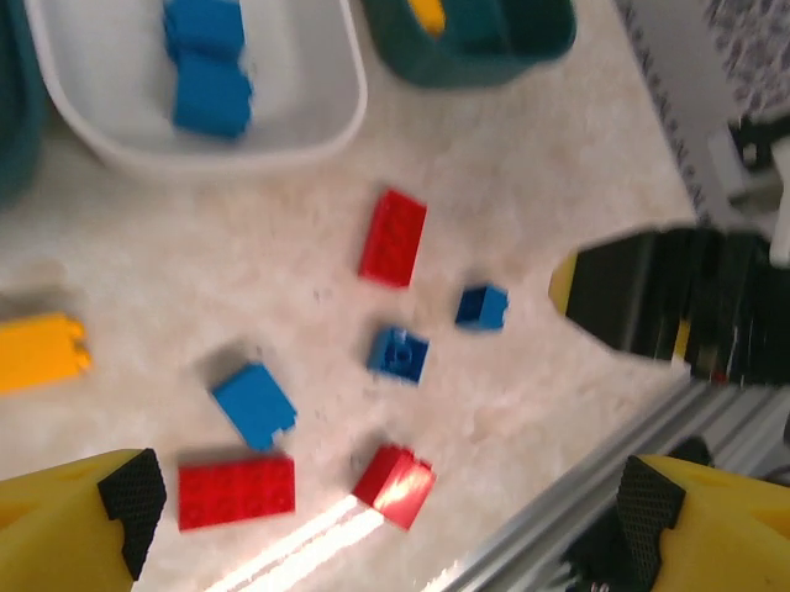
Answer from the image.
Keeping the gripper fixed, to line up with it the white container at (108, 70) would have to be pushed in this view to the right.
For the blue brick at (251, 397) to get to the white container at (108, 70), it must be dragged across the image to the left.
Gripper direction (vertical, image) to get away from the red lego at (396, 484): up.
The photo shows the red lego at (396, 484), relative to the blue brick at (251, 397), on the right.
